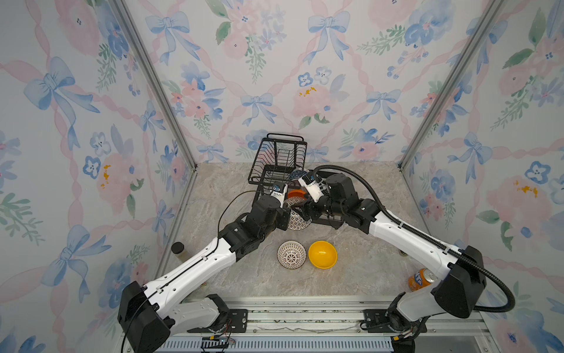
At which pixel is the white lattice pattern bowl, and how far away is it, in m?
(292, 253), 0.897 m
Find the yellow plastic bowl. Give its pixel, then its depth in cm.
(322, 254), 86.7 cm
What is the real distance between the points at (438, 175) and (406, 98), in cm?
37.5
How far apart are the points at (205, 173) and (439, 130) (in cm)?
116.3
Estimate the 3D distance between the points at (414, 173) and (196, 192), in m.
1.152
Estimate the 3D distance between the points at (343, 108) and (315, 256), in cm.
67.1
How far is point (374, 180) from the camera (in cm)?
116.7
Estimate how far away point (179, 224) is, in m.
1.015
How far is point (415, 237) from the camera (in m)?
0.485
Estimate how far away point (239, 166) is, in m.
1.227
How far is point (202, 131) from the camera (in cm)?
109.6
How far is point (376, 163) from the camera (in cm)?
124.9
